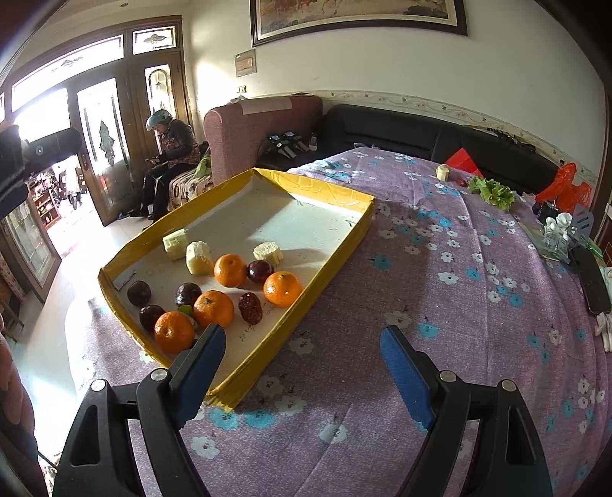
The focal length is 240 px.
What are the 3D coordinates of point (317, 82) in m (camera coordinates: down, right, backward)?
(-1.495, 0.124, -1.501)

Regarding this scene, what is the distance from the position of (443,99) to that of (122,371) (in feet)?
6.139

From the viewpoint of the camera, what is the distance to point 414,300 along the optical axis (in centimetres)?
22.1

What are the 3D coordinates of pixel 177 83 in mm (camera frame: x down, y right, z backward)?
(-2354, -1634, -2047)

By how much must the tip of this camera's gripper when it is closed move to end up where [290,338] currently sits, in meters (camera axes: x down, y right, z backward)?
(0.028, -0.011, -0.067)

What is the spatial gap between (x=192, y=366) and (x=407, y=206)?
0.374 metres

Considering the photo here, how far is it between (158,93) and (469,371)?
3478 millimetres

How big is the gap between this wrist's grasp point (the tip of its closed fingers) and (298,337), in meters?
0.073

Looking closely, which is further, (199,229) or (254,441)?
(199,229)

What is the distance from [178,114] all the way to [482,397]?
3.469 meters

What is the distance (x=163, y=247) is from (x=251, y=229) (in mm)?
127

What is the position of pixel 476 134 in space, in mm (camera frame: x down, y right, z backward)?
(-777, 1040, -956)

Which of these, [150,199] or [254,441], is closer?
[254,441]

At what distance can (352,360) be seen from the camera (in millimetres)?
177

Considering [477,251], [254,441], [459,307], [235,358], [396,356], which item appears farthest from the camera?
[477,251]

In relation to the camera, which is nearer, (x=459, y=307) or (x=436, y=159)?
(x=459, y=307)

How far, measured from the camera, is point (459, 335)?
182mm

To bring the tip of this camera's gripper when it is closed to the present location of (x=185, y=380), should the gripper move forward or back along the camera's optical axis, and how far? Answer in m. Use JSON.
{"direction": "back", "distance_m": 0.063}

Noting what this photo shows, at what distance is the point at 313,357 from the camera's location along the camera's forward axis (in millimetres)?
181

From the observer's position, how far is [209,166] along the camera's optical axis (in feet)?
5.473

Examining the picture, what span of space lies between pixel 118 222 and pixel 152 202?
1.958ft

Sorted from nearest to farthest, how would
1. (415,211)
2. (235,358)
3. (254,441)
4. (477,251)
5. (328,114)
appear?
(254,441), (235,358), (477,251), (415,211), (328,114)

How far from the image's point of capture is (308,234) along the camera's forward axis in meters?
0.305

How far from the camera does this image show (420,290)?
22.9cm

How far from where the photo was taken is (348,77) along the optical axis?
4.412 ft

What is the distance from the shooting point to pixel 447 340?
0.181 meters

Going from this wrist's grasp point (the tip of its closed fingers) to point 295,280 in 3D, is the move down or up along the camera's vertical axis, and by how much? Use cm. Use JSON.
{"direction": "up", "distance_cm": 2.2}
